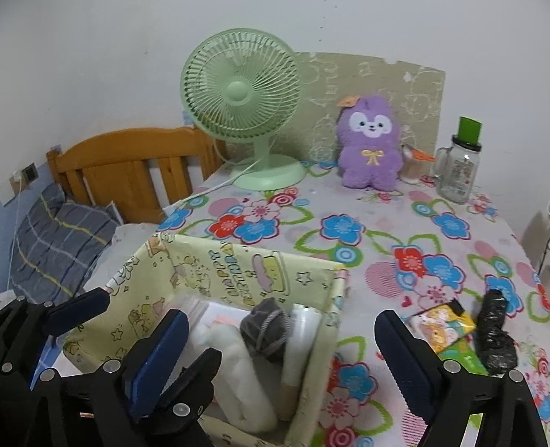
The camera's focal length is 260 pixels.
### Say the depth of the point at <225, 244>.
227 millimeters

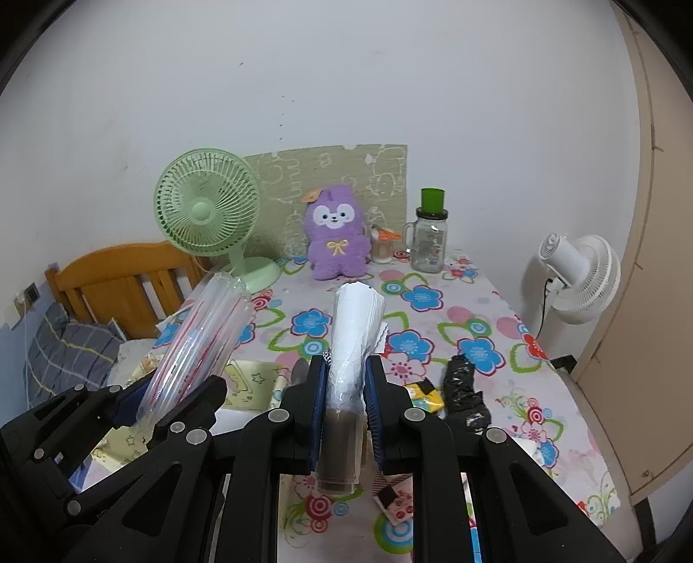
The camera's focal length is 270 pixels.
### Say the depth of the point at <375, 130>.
539 millimeters

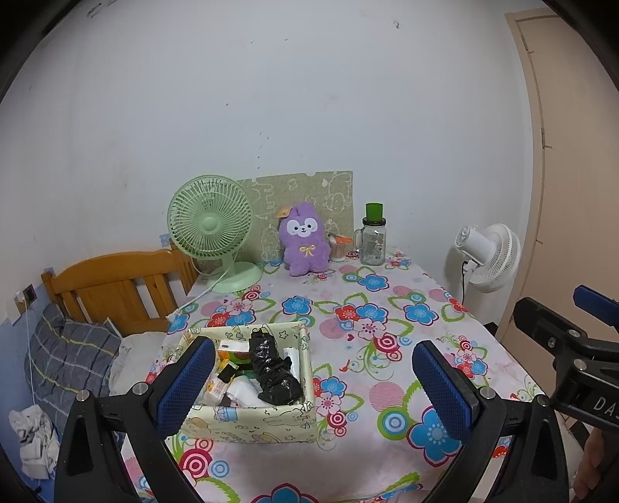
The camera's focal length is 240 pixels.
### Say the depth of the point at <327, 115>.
632 millimeters

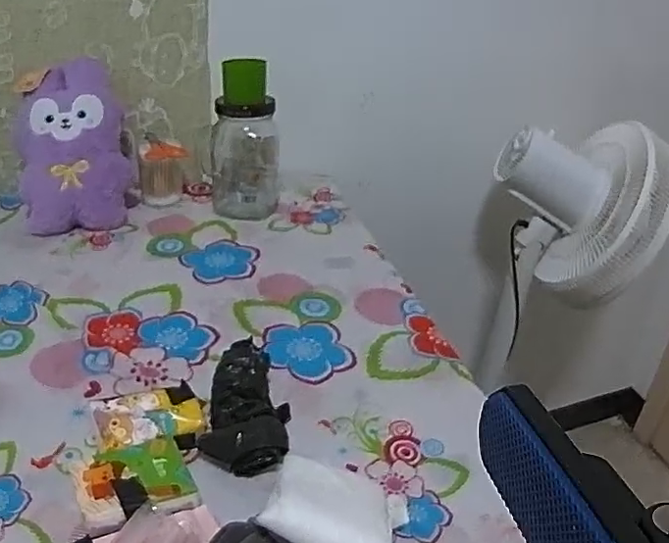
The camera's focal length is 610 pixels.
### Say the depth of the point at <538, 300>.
1135 millimeters

